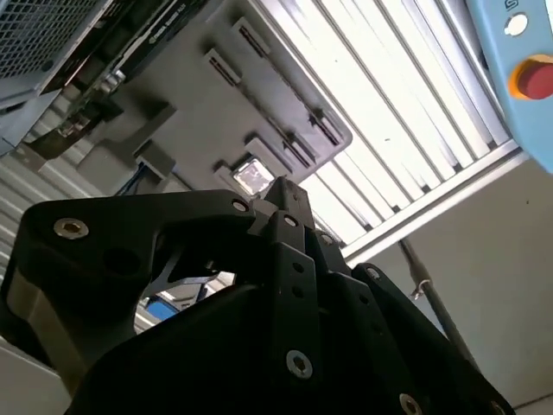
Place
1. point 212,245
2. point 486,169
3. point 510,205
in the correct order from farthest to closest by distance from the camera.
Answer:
point 510,205 > point 486,169 > point 212,245

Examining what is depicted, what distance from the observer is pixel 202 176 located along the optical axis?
0.373m

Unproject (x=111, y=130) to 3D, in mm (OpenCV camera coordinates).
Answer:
(-169, -79, 349)

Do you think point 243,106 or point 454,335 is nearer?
point 243,106

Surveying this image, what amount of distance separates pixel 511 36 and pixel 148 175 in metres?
0.342

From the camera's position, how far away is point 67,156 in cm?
37.0

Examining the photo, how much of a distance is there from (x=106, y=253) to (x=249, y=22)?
28.3 centimetres

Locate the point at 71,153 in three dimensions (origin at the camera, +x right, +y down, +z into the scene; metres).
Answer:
(-0.223, -0.058, 0.369)

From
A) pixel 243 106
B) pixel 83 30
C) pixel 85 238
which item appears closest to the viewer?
pixel 85 238

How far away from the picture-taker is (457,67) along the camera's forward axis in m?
0.324

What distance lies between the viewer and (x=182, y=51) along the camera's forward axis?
30.8 centimetres

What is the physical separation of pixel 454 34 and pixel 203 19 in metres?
0.227

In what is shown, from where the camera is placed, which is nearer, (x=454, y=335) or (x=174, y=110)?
(x=174, y=110)

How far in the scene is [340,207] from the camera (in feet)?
1.322

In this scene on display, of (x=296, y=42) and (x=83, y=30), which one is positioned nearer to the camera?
(x=83, y=30)

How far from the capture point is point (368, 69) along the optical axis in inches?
12.81

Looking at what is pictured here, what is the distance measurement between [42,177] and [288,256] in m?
0.398

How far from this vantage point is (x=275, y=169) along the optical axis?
36.0 centimetres

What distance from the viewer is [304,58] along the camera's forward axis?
0.320 meters

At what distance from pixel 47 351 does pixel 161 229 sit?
34mm

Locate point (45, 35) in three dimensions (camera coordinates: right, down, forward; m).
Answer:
(-0.147, -0.109, 0.215)

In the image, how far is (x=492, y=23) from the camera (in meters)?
0.275

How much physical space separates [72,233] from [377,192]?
36.0cm
